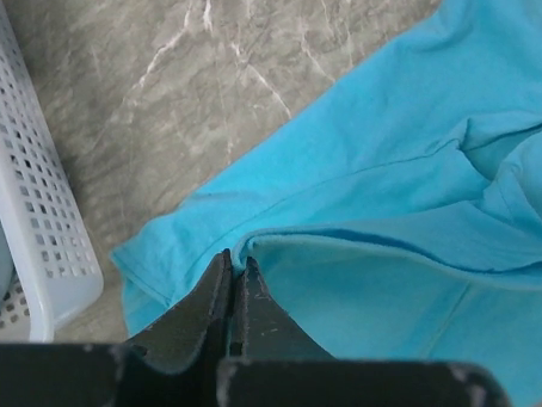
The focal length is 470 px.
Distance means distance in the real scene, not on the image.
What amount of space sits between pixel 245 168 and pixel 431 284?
134 mm

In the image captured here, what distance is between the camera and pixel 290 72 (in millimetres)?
304

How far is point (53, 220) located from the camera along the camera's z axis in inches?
11.55

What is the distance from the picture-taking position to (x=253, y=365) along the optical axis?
33mm

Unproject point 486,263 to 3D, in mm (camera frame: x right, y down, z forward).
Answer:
(111, 31, 242)

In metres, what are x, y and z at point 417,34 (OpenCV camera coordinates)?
(0.084, -0.097, 0.271)

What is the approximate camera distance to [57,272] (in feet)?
0.890

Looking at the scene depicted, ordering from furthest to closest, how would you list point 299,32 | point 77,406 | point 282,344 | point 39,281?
point 299,32 → point 39,281 → point 282,344 → point 77,406

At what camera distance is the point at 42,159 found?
316 millimetres

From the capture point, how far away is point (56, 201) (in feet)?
1.022

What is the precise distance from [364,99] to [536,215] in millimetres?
113

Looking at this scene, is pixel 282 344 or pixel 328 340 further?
pixel 328 340

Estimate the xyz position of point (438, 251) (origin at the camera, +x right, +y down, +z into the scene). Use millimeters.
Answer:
(87, 25, 244)

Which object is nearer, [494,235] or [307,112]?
[494,235]

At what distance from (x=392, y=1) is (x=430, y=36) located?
0.120ft

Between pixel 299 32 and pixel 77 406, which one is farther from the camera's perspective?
pixel 299 32

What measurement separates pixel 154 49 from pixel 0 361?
0.332m

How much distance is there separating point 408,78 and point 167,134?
165 millimetres

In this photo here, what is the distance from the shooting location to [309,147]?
11.51 inches

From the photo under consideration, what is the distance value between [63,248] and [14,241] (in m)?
0.054

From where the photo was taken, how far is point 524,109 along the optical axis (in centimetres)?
25.3

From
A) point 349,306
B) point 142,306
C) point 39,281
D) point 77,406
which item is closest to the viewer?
point 77,406

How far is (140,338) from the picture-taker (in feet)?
0.270
